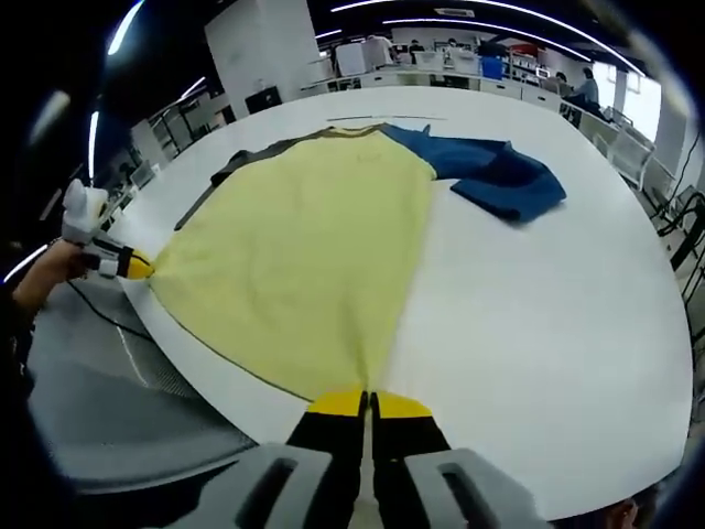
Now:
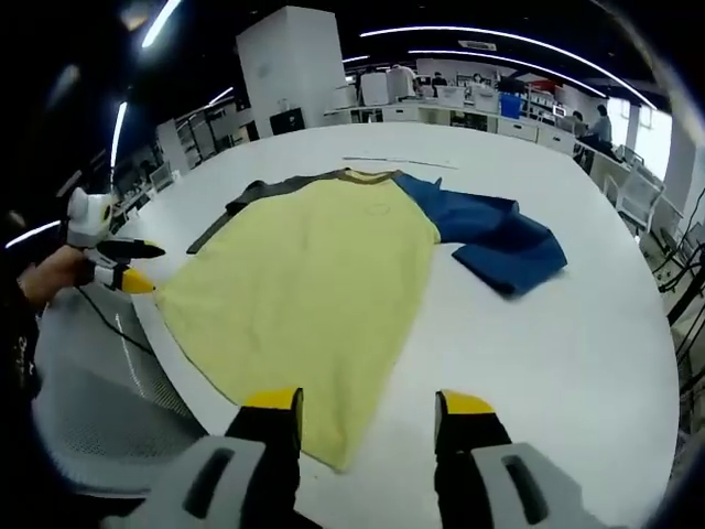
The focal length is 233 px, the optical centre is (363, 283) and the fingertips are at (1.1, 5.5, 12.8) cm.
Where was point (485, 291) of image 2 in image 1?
[488, 219]
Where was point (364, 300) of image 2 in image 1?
[365, 237]
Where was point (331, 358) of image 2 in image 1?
[337, 299]
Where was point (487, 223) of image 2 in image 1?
[482, 160]
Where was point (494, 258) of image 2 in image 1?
[494, 191]
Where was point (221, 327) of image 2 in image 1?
[216, 289]
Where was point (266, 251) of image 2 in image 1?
[256, 210]
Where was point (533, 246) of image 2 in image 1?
[531, 180]
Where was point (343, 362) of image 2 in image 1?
[351, 300]
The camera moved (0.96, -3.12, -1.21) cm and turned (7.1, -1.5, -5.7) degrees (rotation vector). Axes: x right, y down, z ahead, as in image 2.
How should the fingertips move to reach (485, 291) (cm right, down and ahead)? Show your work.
Same point in image 1: (488, 219)
Lens distortion: too large to triangulate
Depth: about 20.4 cm
Right of the camera: about 11.8 cm
Down from the camera: about 0.8 cm
From the fingertips = (right, down, depth) - fingertips = (11.8, 0.8, 20.4) - (1.1, 5.5, 12.8) = (10.7, -4.7, 7.6) cm
Would closing now pinch that exact spot? no
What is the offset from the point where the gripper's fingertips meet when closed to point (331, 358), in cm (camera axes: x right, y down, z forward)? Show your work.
Same point in image 1: (337, 299)
Lens distortion: too large to triangulate
Depth: about 17.8 cm
Right of the camera: about -2.6 cm
Down from the camera: about 6.1 cm
From the fingertips = (right, down, depth) - fingertips = (-2.6, 6.1, 17.8) - (1.1, 5.5, 12.8) = (-3.7, 0.6, 5.0) cm
Would closing now pinch that exact spot? no
